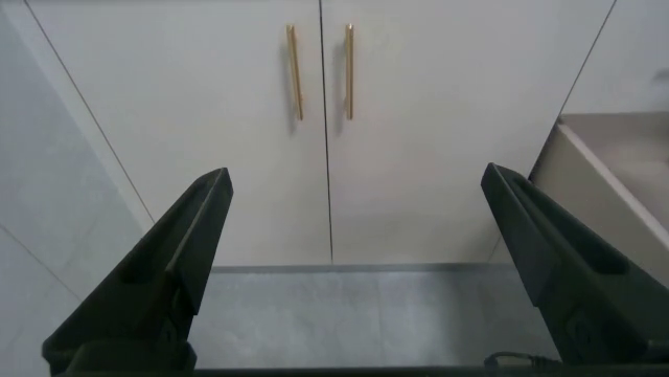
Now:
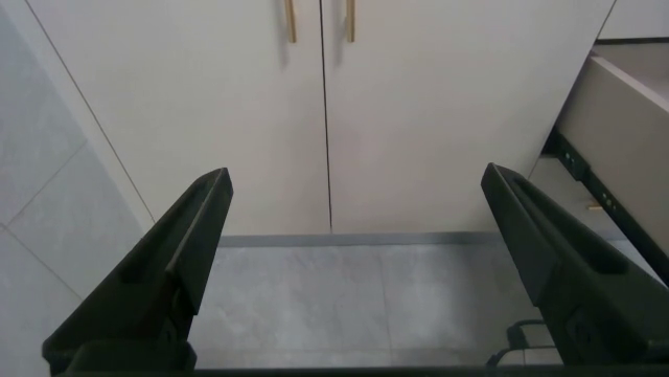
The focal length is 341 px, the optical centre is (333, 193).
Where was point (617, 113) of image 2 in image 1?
[576, 179]
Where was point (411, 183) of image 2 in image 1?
[403, 223]
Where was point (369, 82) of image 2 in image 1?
[365, 145]
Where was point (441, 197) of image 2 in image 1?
[430, 234]
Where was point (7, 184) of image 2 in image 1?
[56, 242]
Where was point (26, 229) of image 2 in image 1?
[70, 278]
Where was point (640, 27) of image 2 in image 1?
[596, 103]
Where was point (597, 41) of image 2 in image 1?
[561, 113]
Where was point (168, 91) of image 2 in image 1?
[189, 153]
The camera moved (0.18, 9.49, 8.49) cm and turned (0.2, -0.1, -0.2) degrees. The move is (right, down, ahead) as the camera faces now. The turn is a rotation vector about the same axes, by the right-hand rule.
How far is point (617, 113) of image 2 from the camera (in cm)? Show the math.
Same point in image 1: (576, 179)
Lens distortion: small
Corrected for the turn = (576, 179) rotated by (-0.2, 0.1, 0.2) degrees = (577, 181)
Disparity in y = 181 - 113 = 68 px
Pixels from centre = 181 - 193 = -12 px
Depth = (focal length · move down - pixels from centre · move ahead) / disparity = (341 · 9.49 - (-12) · 8.49) / 68 = (3236.09 - (-101.88)) / 68 = 3337.97 / 68 = 49.1 cm
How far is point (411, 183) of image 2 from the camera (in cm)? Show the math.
Same point in image 1: (403, 223)
Lens distortion: small
Corrected for the turn = (403, 223) rotated by (-0.2, 0.1, 0.2) degrees = (404, 224)
Disparity in y = 224 - 183 = 41 px
Pixels from centre = 224 - 193 = 31 px
Depth = (focal length · move down - pixels from centre · move ahead) / disparity = (341 · 9.49 - 31 · 8.49) / 41 = (3236.09 - 263.19) / 41 = 2972.9 / 41 = 72.5 cm
